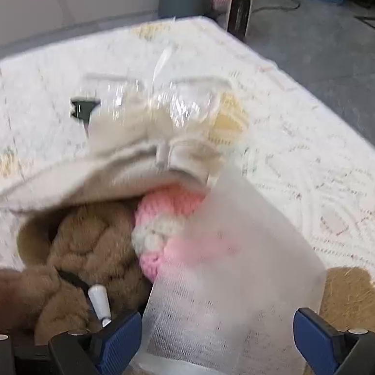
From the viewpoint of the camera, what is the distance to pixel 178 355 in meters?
0.139

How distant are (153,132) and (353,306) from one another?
0.569 ft

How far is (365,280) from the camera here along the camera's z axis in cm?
19.0

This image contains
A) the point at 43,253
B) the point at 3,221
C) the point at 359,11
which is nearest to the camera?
the point at 43,253

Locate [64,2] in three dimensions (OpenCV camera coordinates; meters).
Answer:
(-0.538, -0.809, 1.360)

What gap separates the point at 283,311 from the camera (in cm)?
16.3

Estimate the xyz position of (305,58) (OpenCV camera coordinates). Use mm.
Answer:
(463, -533, 1346)

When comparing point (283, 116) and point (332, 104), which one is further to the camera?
point (332, 104)

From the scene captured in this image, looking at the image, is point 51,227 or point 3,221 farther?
point 3,221

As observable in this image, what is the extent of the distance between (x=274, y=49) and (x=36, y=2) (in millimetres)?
1009

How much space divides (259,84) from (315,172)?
0.468 ft

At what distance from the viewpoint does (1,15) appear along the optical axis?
49.22 inches

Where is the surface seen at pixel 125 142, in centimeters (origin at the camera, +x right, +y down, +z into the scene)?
(-4.5, -3.2, 25.6)

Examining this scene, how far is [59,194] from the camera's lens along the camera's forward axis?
6.93 inches

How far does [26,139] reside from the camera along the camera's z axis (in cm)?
30.8

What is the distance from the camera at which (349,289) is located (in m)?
0.186

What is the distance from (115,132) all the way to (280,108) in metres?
0.185

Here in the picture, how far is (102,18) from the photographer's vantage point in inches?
59.10

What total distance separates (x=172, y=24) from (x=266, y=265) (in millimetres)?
431

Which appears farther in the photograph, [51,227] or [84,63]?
[84,63]

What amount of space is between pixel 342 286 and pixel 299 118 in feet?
0.683

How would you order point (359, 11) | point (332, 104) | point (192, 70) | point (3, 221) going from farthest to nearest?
point (359, 11) → point (332, 104) → point (192, 70) → point (3, 221)

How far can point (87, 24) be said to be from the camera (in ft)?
4.872
